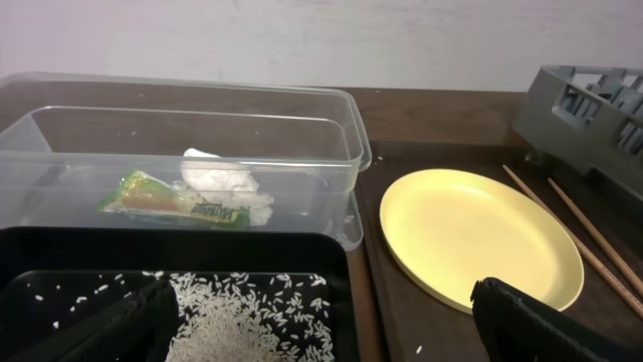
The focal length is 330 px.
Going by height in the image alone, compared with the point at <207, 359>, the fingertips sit higher.
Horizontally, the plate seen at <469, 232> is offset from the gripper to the right.
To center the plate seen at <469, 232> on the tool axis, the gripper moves 148 millimetres right and 119 millimetres down.
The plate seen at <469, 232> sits 329 millimetres from the camera.
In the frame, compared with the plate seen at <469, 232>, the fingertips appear lower.
